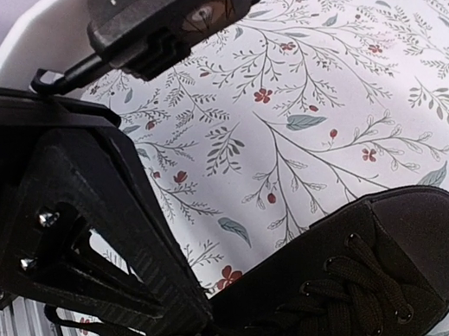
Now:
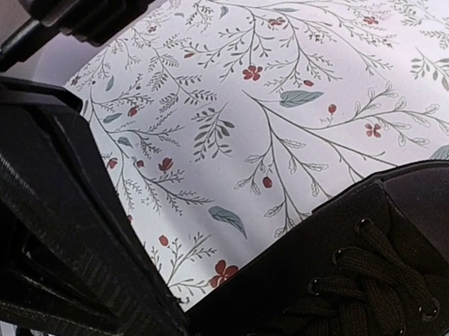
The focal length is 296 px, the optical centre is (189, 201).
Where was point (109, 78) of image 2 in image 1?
[128, 90]
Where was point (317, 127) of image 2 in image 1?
[319, 150]
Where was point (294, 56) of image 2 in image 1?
[302, 81]
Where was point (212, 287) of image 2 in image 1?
[218, 288]
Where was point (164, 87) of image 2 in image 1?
[181, 104]
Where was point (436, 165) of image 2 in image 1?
[420, 190]
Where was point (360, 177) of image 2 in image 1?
[354, 197]
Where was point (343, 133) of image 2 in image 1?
[341, 156]
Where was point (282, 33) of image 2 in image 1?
[292, 58]
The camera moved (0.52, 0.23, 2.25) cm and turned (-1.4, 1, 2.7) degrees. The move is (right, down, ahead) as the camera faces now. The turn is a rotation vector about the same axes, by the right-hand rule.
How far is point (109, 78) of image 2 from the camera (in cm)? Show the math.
Same point in image 1: (128, 90)
Lens distortion: too large to triangulate
Estimated depth: about 31.5 cm
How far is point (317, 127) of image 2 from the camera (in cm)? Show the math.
Same point in image 1: (319, 150)
Lens distortion: too large to triangulate
Estimated depth: about 17.9 cm
